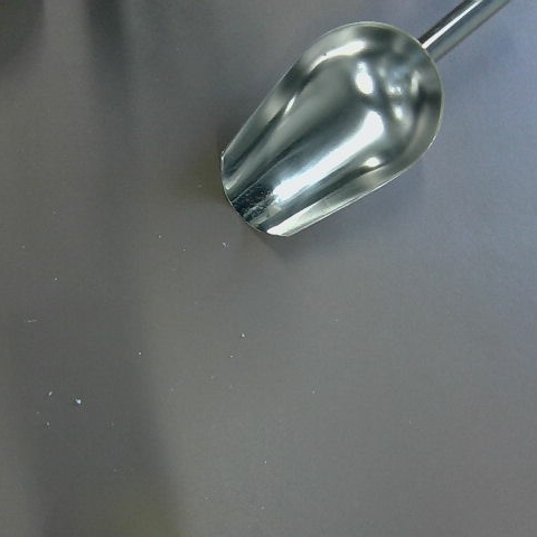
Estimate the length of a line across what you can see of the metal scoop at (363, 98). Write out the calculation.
Actual size ≈ 9.6 cm
Edges: (308, 50), (423, 151)
Size in the image = √((423 − 308)² + (151 − 50)²) = 153 px
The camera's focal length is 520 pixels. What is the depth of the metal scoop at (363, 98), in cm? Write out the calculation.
Distance = focal length × actual size ÷ size in the image = 520 × 9.6 ÷ 153 = 32.6 cm
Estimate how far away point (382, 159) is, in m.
0.329
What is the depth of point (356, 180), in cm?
33.1
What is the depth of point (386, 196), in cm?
35.6
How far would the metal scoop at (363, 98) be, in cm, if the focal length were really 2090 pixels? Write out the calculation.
Distance = focal length × actual size ÷ size in the image = 2090 × 9.6 ÷ 153 = 131.1 cm
